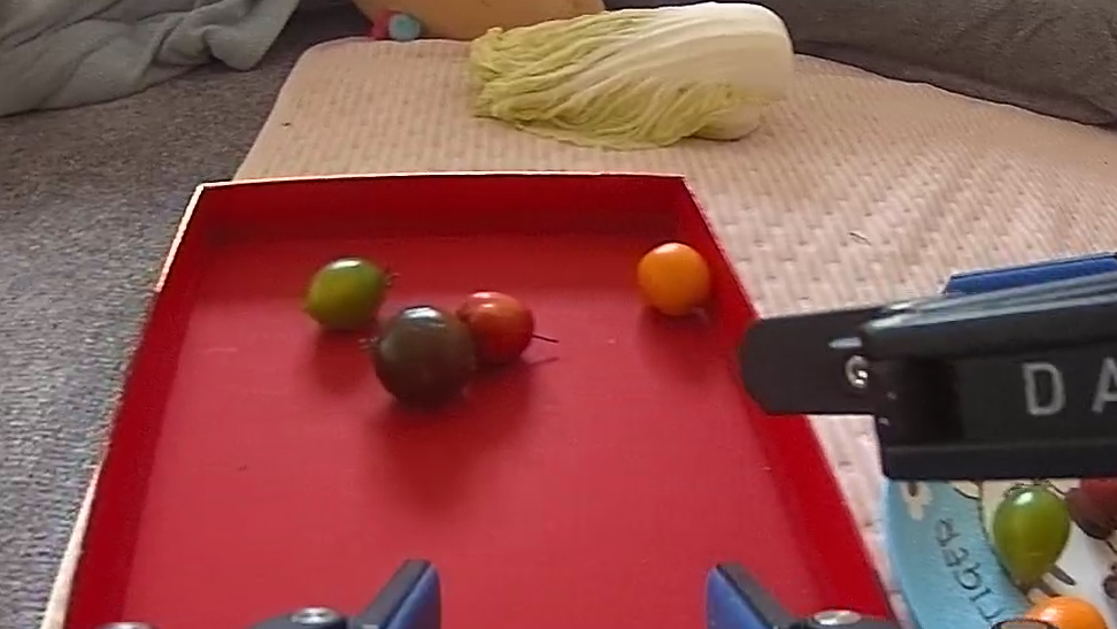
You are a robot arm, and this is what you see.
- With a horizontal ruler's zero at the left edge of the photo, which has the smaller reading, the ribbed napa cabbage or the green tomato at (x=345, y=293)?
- the green tomato
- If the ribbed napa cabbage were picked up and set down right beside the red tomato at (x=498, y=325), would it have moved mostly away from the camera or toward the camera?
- toward the camera
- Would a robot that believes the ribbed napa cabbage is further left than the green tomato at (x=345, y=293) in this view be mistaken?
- yes
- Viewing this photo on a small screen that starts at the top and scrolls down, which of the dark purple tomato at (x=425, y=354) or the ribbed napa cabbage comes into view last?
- the dark purple tomato
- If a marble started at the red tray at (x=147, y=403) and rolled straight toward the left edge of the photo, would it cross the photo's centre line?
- no
